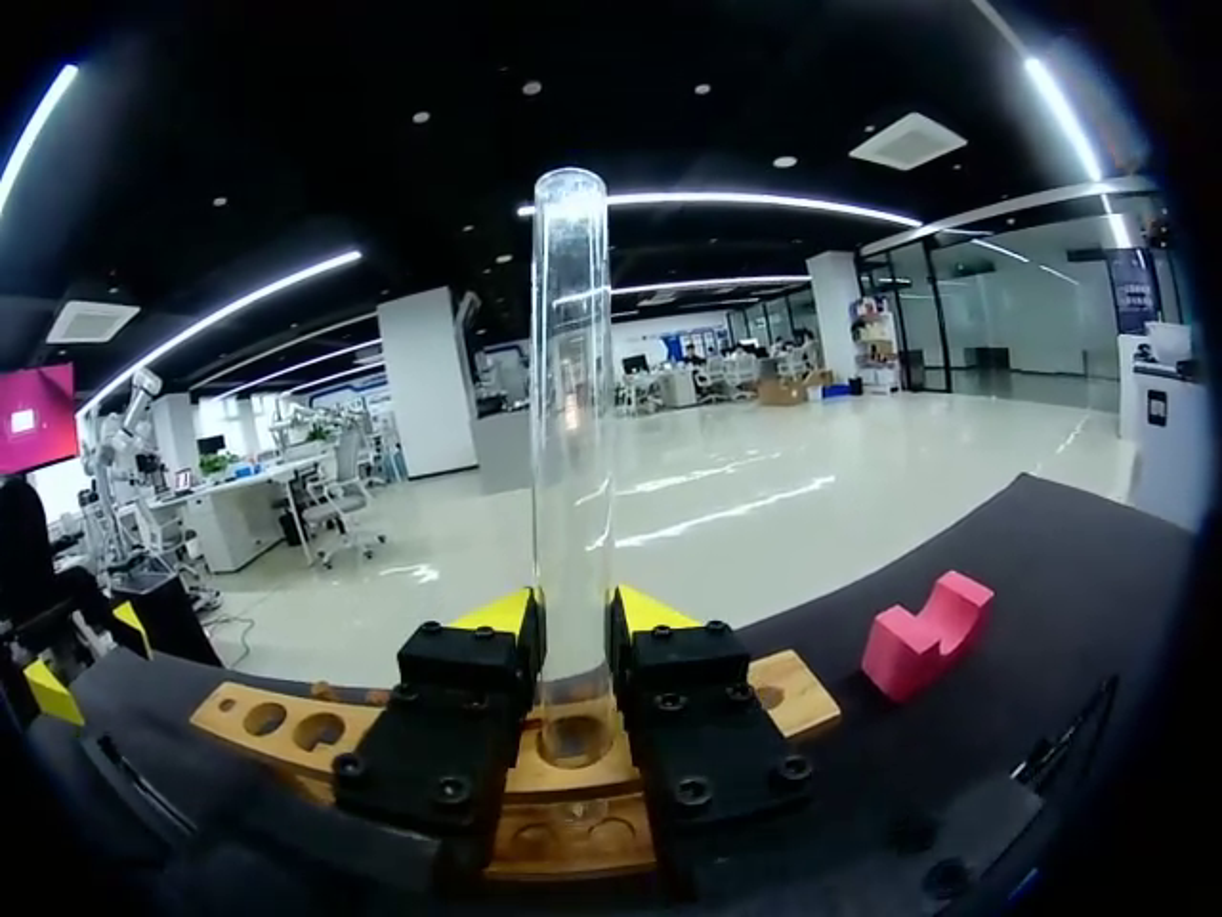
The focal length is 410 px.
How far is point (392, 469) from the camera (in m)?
4.85
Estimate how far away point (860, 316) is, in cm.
457.7
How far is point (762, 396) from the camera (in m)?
5.57
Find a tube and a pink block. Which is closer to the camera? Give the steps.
Tube: pixel (569, 291), depth ~ 9.3 cm
Pink block: pixel (888, 658), depth ~ 14.1 cm
Depths: 9.3 < 14.1
Closer to the camera: tube
